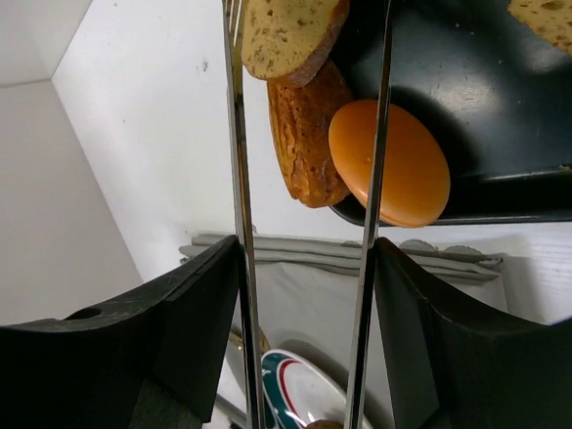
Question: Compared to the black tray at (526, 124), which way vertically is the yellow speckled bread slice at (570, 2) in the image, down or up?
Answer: Up

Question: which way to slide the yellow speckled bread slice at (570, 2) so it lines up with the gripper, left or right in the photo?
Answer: Left

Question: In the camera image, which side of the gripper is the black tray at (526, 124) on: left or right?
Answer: Right

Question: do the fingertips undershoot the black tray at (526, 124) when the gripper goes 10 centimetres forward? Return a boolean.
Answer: False

